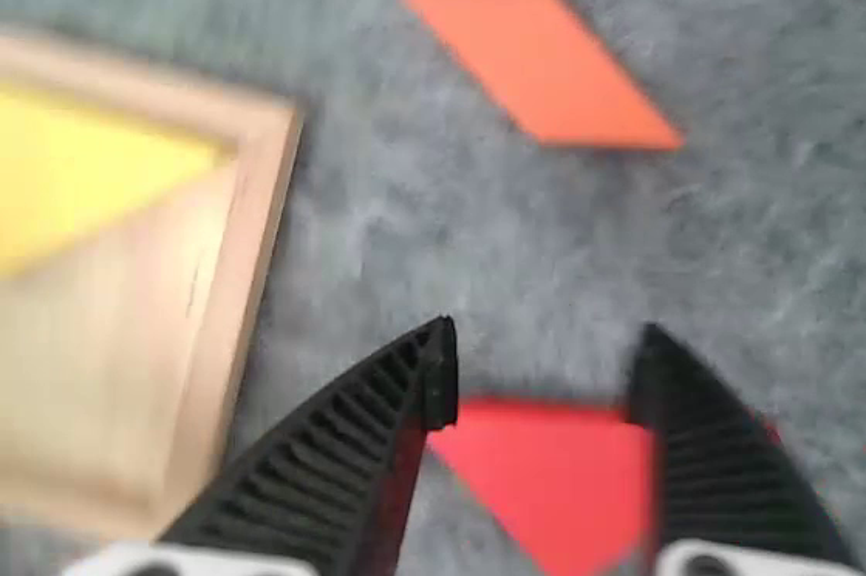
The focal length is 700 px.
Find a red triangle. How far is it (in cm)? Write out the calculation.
Location: (549, 479)
Opposite edges: (499, 522), (618, 411)
Size in the image = sqrt((618 - 499)^2 + (522 - 411)^2) = 163 px
Real size ≈ 4.1 cm
Depth = focal length * real size / size in the image = 700 * 4.1 / 163 = 17.6 cm
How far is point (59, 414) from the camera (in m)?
0.181
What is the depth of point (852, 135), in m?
0.172
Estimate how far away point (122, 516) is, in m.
0.180
